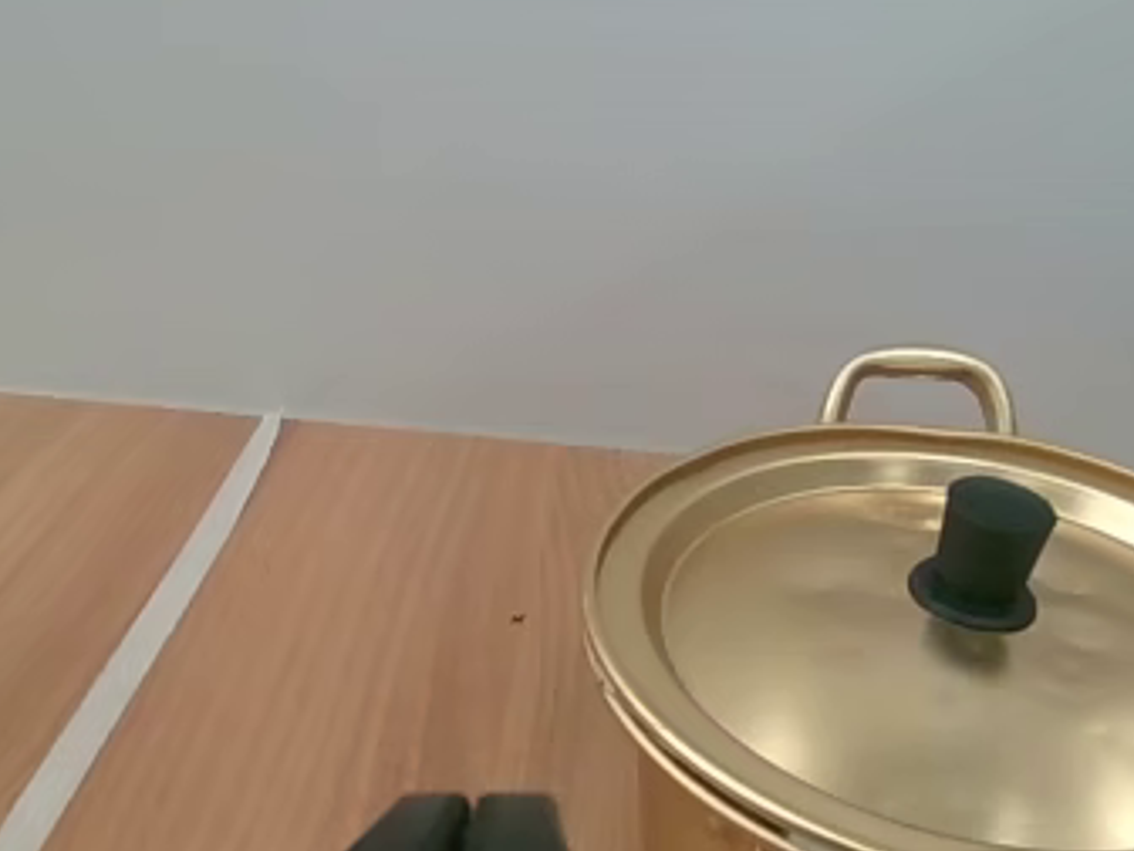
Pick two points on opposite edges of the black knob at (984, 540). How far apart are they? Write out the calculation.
True size ≈ 3.3 cm
Opposite edges: (964, 630), (999, 478)
Size in the image = √((999 - 964)² + (630 - 478)²) = 156 px
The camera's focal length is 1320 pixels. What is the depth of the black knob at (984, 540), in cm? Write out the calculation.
Distance = focal length × true size / size in the image = 1320 × 3.3 / 156 = 27.9 cm
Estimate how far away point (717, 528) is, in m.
0.32
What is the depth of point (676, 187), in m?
0.45
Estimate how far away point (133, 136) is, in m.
0.45
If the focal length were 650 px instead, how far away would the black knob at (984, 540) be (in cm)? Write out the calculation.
Distance = focal length × true size / size in the image = 650 × 3.3 / 156 = 13.8 cm
